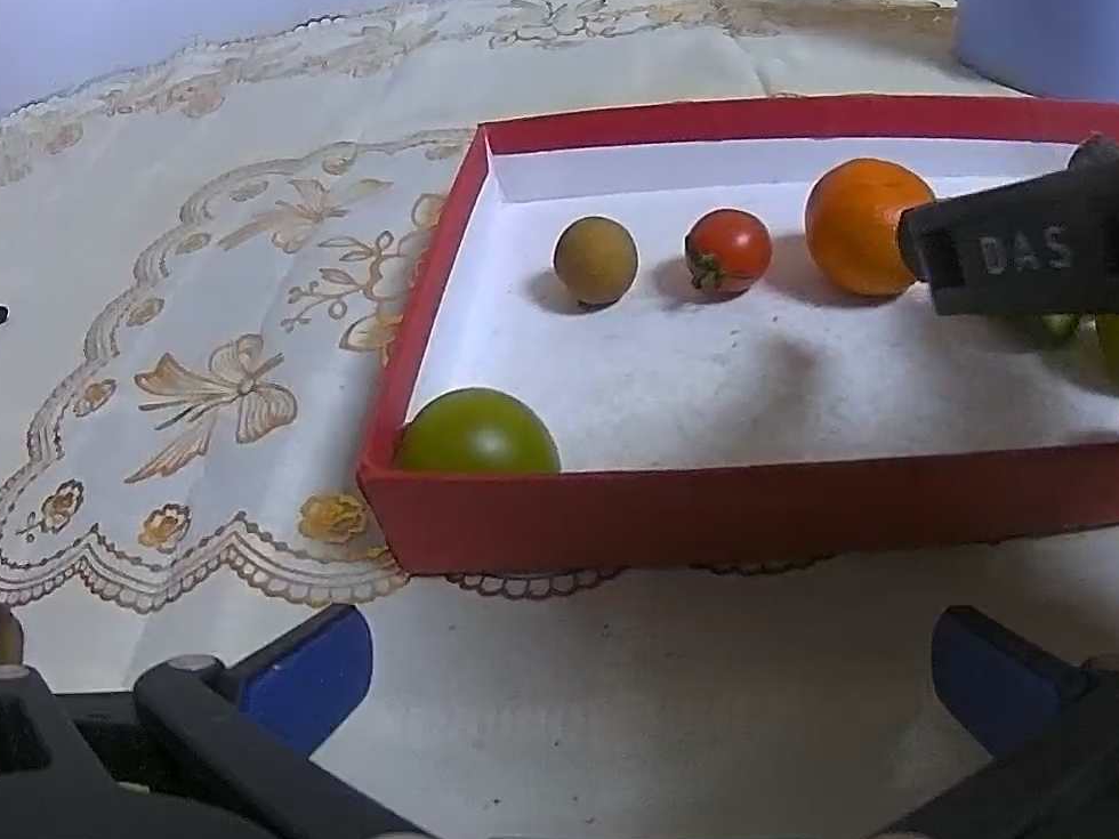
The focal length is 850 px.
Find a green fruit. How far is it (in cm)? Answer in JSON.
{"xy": [483, 432], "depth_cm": 18.0}
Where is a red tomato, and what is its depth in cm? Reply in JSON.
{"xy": [731, 247], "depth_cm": 24.9}
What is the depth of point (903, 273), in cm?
24.3
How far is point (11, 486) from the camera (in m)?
0.219
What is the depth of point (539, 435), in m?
0.188
